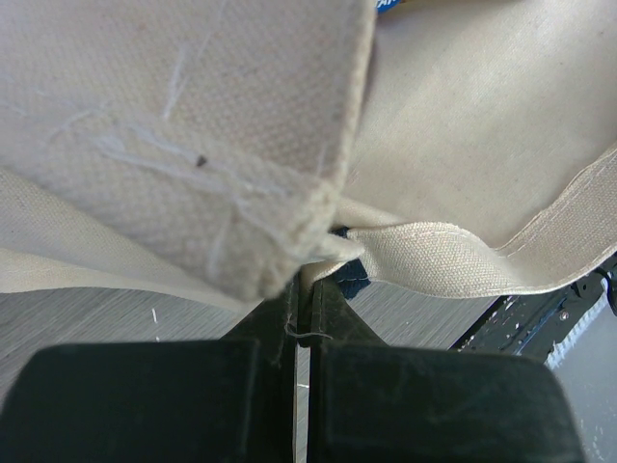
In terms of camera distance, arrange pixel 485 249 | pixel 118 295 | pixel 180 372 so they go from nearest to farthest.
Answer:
1. pixel 180 372
2. pixel 485 249
3. pixel 118 295

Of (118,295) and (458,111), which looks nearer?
(458,111)

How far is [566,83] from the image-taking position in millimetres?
152

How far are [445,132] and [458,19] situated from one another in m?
0.047

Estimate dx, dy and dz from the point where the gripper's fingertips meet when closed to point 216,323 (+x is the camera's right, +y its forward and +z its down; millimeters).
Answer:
(-61, 109, 45)

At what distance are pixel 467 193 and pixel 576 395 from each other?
1.536 ft

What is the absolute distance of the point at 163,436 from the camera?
3.0cm

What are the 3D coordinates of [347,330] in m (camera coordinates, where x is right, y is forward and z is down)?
(0.009, 0.087, 0.022)

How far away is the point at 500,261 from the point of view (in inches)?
5.36

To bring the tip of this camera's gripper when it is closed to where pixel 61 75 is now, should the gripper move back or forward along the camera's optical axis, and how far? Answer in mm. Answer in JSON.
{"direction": "back", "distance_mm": 45}

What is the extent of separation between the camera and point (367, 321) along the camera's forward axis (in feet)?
1.030

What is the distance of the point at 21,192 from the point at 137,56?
53 millimetres

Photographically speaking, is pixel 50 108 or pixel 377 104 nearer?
pixel 50 108

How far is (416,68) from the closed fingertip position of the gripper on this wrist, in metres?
0.104

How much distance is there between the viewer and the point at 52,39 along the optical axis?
108 millimetres

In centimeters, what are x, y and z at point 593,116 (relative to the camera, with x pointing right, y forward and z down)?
(11.4, 15.0, -4.7)

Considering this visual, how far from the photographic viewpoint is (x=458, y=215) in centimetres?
15.9

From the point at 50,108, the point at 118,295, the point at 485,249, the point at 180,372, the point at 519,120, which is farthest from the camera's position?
the point at 118,295

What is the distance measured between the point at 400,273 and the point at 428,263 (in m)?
0.010

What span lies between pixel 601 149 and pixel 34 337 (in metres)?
0.294

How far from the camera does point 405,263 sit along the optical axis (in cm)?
13.0

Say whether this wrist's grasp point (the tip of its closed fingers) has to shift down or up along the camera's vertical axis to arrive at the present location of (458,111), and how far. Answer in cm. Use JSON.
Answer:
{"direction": "up", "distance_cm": 7.0}

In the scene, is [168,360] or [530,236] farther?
[530,236]

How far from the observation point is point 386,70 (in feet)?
0.564

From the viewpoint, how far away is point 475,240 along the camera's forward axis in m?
0.133

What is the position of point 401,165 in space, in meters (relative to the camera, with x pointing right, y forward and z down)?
(0.041, 0.166, -0.030)

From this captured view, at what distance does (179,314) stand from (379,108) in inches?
6.96
